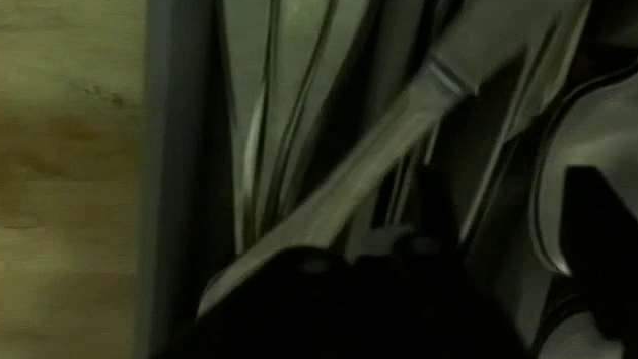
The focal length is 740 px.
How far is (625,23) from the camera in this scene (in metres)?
0.20

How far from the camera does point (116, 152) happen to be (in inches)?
11.09

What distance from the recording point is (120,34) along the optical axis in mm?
254

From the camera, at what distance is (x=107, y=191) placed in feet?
0.96

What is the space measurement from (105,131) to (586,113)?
16.9cm

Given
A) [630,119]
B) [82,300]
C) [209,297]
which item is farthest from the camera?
[82,300]

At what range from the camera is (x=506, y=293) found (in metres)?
0.26

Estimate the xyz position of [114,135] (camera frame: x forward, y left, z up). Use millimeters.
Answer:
(277, 75, 17)

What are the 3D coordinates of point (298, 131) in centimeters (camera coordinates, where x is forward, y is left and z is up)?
(23.5, 0.6, 1.5)

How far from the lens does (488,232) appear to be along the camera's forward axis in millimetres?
255

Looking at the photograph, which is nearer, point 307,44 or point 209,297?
point 307,44

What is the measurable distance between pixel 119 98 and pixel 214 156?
4.0 centimetres

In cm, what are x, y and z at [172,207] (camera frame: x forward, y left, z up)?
(24.4, 4.7, -0.9)

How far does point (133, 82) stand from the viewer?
264 mm

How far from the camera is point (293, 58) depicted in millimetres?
223

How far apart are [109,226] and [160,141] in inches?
3.64

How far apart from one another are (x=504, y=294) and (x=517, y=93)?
0.282 ft

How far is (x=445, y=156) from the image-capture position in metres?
0.23

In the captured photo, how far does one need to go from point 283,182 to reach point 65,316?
0.14 metres

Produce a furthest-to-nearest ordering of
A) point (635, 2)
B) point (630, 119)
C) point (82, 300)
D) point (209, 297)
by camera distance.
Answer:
point (82, 300) → point (209, 297) → point (630, 119) → point (635, 2)

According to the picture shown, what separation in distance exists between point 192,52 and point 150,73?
0.052ft

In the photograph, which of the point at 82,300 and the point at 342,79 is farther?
the point at 82,300
